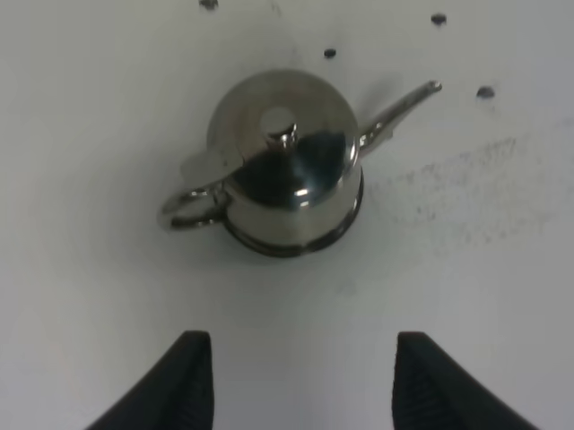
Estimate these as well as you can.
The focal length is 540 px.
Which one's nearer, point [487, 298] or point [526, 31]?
Point [487, 298] is nearer.
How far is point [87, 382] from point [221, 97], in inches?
Roughly 7.3 inches.
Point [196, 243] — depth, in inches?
12.7 inches from the camera.
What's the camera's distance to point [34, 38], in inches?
Maybe 14.5 inches.
